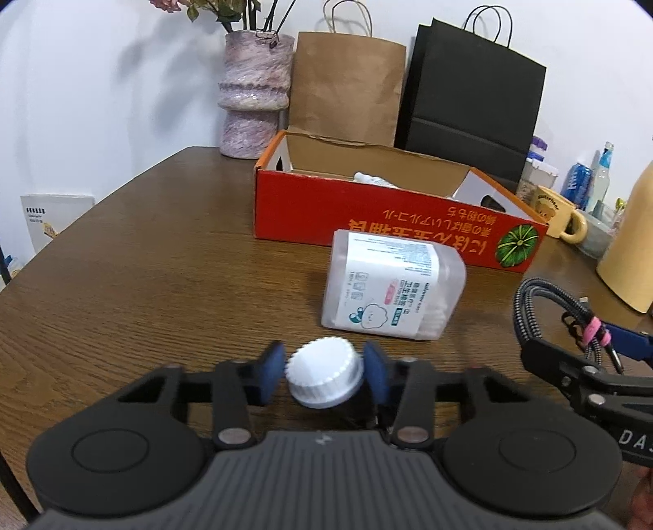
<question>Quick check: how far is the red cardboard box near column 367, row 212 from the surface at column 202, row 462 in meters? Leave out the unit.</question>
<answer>0.255</answer>
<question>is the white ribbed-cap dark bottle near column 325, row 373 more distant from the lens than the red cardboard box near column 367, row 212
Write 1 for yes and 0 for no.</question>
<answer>0</answer>
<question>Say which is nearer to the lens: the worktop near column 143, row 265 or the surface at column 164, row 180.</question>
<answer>worktop near column 143, row 265</answer>
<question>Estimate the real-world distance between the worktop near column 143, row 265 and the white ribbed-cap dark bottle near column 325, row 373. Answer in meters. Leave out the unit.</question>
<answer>0.198</answer>
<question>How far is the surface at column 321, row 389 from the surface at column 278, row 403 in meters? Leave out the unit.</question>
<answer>0.048</answer>
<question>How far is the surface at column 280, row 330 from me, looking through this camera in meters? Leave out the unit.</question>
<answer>0.202</answer>
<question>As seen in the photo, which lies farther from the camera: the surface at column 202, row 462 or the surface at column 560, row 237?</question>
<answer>surface at column 560, row 237</answer>
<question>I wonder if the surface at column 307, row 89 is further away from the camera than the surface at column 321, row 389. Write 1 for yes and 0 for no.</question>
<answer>1</answer>
